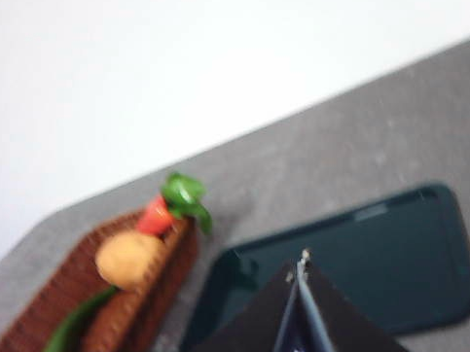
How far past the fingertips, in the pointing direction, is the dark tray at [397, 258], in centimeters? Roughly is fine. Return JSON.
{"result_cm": 22}
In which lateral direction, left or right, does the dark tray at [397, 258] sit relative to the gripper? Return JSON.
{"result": "right"}
